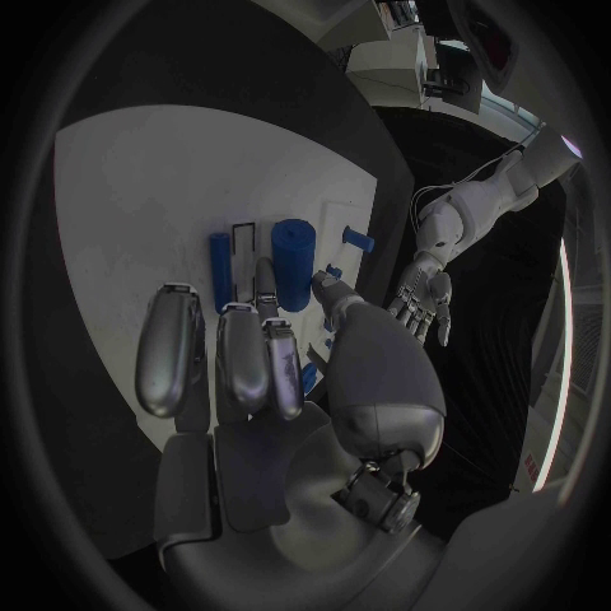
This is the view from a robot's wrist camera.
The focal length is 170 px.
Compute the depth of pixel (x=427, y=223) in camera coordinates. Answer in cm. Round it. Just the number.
30
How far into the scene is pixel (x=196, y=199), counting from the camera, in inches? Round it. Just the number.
4
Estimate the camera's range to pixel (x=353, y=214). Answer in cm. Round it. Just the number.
24
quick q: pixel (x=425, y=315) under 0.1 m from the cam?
Nope
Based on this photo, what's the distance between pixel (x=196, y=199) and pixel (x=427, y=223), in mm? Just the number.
404
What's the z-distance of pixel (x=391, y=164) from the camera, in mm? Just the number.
302
